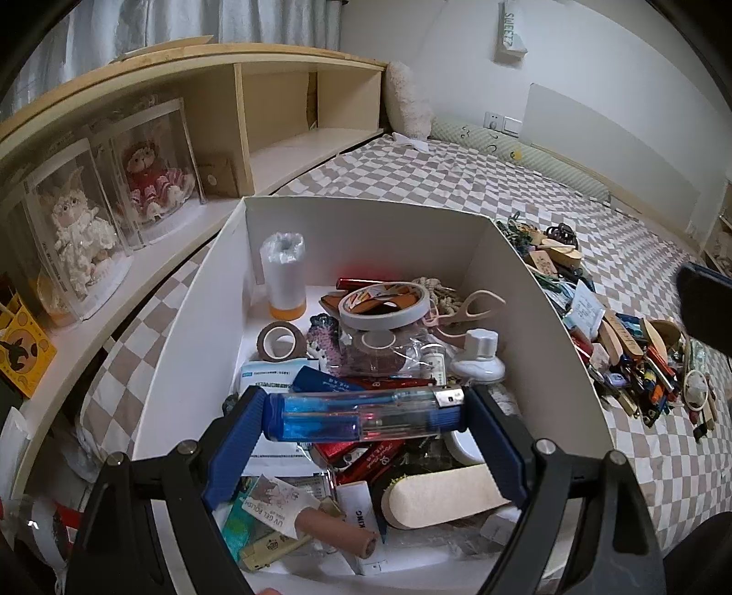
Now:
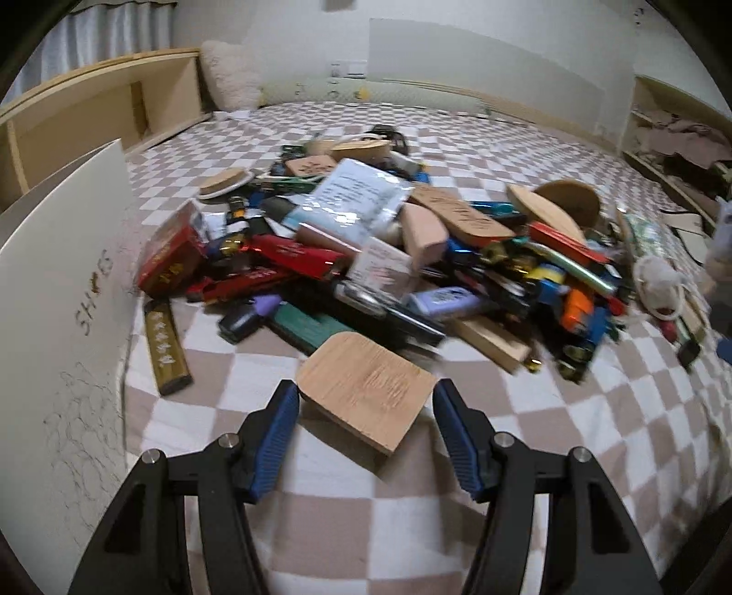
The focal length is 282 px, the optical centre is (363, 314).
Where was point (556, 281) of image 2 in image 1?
[654, 381]
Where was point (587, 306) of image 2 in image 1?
[660, 394]
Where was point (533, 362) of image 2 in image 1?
[637, 414]
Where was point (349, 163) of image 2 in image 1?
[581, 285]
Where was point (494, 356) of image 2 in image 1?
[625, 407]
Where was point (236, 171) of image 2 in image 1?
hidden
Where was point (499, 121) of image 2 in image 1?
[617, 212]
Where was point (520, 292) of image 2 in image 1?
[642, 383]
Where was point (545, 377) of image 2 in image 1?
[639, 421]
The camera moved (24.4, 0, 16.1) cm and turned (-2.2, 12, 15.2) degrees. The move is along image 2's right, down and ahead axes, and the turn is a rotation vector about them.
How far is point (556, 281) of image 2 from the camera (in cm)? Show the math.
Match in image 1: (654, 381)
Lens distortion: too large to triangulate
Depth ≈ 14.1 cm
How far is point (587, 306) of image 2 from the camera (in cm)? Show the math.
Match in image 1: (660, 394)
Lens distortion: too large to triangulate
Depth ≈ 14.6 cm
